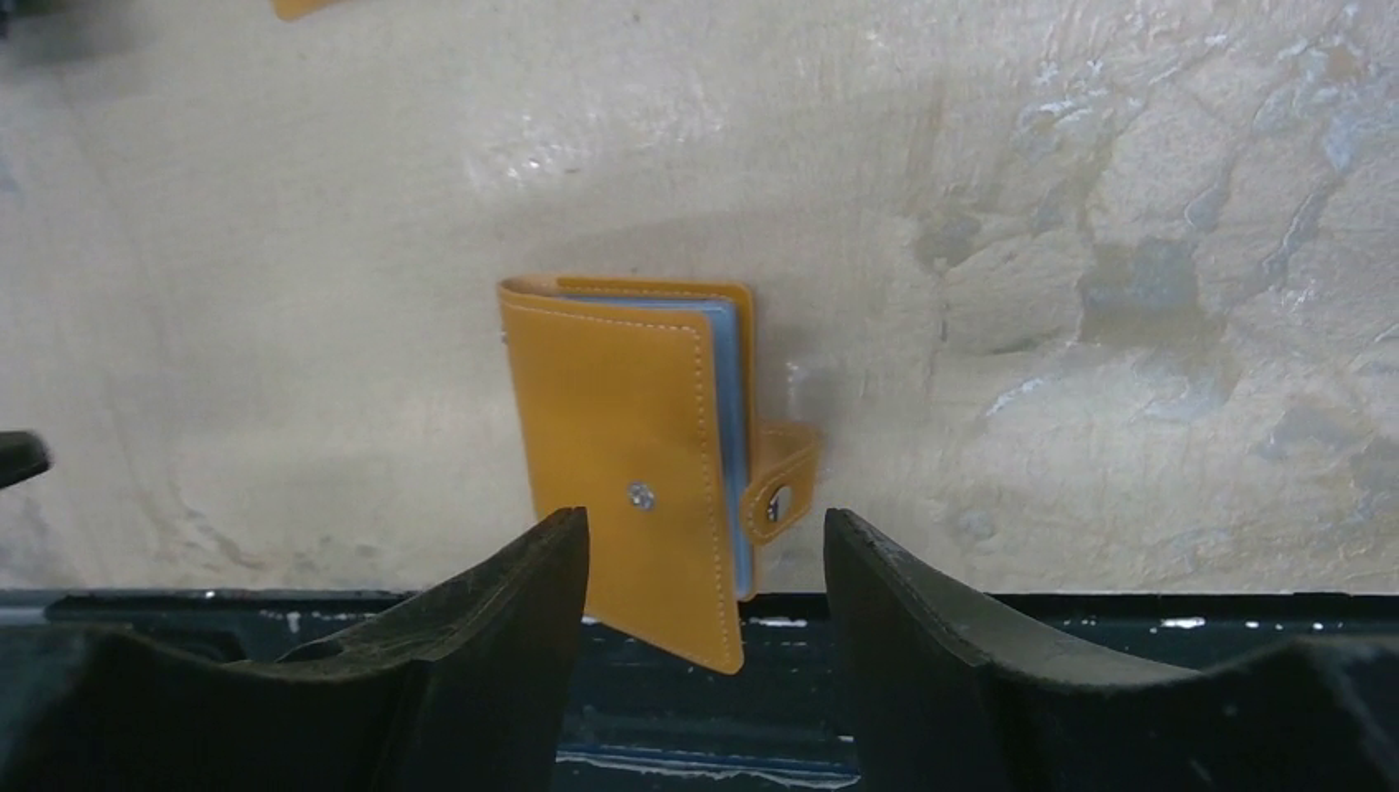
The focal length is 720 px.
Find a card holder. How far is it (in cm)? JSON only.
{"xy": [609, 362], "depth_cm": 18.0}
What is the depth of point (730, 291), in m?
0.19
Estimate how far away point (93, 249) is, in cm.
25.7
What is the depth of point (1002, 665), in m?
0.07
